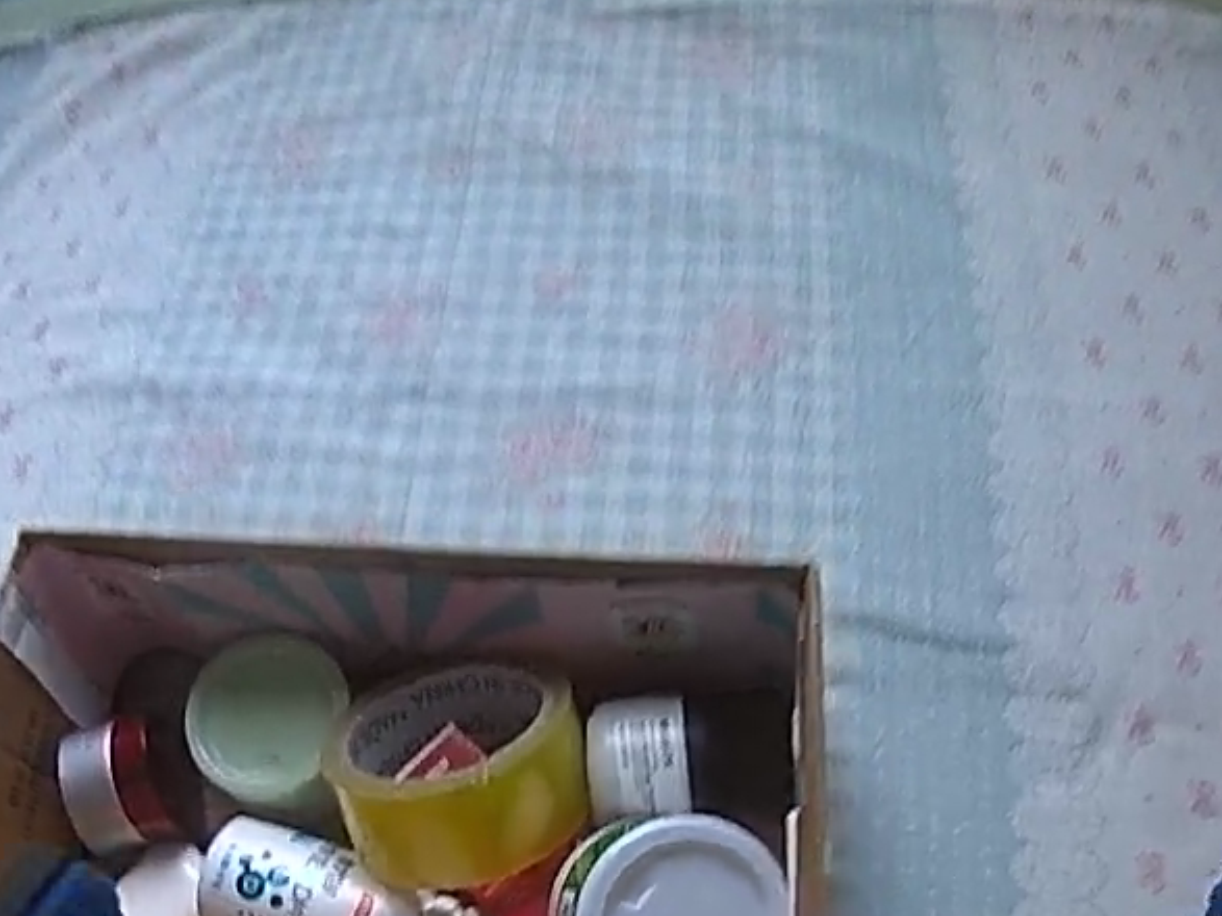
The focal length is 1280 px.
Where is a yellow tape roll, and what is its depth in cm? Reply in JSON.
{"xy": [450, 829], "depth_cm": 40.9}
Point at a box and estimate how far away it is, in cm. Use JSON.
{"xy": [82, 604], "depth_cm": 48.2}
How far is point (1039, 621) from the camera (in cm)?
49.8
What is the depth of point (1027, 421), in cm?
54.6
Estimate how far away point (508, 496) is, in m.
0.55
